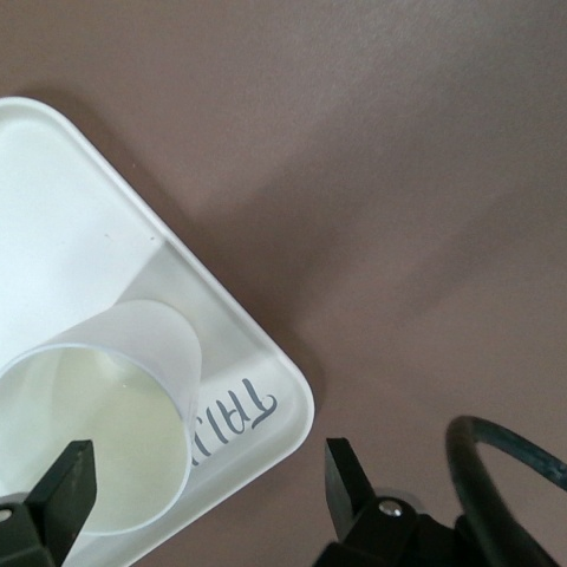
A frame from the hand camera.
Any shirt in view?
No.
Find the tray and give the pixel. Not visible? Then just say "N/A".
<13, 226>
